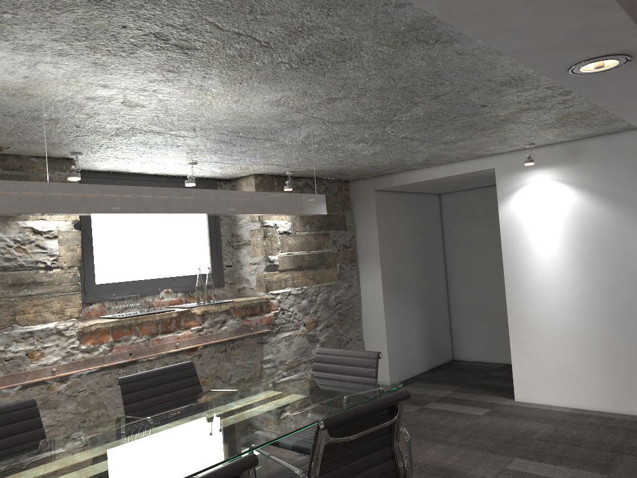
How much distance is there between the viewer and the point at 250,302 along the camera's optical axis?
463cm

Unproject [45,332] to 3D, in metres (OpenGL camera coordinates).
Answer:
(-1.68, -0.57, -3.39)

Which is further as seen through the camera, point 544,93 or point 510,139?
point 510,139

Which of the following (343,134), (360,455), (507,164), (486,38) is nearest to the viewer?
(486,38)

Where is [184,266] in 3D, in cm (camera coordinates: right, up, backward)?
(-113, -23, -466)

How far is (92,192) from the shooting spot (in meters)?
2.10

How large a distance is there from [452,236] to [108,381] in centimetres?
432

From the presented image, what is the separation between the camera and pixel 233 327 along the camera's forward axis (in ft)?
14.7

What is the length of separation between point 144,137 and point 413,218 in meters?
3.70

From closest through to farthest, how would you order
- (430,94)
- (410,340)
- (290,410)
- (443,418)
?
1. (290,410)
2. (430,94)
3. (443,418)
4. (410,340)

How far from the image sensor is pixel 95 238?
4092 mm

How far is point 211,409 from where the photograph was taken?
2633mm

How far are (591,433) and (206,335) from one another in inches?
113

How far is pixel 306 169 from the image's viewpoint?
15.9 ft

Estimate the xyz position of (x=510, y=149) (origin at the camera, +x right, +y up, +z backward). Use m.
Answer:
(1.59, 0.75, -4.58)

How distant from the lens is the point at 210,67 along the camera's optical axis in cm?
211

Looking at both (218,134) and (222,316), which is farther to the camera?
(222,316)

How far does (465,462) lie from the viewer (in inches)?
139

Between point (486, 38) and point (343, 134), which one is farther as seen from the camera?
point (343, 134)

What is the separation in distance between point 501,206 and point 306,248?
5.92 ft

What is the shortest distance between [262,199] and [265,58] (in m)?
0.86

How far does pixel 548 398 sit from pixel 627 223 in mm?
1566

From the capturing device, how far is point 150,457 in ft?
6.66
